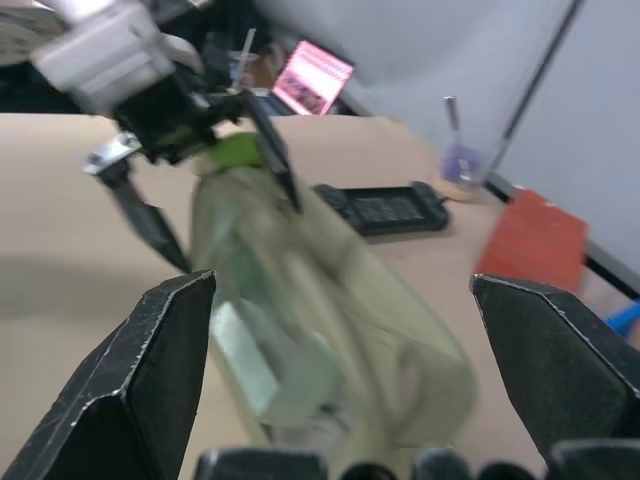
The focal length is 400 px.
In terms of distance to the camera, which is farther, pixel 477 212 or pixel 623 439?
pixel 477 212

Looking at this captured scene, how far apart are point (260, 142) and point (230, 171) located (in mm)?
32

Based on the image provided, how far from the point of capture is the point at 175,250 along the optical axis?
223 mm

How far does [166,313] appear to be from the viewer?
7.1 centimetres

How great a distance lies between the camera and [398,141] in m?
0.786

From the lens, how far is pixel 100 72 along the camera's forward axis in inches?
6.74

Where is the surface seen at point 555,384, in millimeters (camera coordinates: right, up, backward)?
(44, -26, -71)

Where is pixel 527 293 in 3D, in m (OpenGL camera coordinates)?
(0.043, -0.011, -0.081)

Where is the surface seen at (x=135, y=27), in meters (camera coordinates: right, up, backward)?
(-0.078, 0.092, -0.169)

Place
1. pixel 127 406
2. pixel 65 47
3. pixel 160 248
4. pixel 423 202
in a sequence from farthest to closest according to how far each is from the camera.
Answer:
pixel 423 202 > pixel 160 248 > pixel 65 47 > pixel 127 406

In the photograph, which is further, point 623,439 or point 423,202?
point 423,202

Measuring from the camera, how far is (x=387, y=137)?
31.22 inches

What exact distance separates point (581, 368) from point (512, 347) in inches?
0.78

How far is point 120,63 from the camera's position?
0.568 ft

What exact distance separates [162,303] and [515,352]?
73mm

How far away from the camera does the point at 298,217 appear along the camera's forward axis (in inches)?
9.83

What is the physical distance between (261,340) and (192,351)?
0.169 meters

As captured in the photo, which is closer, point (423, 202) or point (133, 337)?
point (133, 337)

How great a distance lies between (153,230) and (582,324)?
0.657 ft

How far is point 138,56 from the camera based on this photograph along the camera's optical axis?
0.176 meters

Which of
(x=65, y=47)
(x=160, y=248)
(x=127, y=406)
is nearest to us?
(x=127, y=406)

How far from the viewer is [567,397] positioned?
6.9 cm

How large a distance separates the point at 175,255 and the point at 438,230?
1.408ft
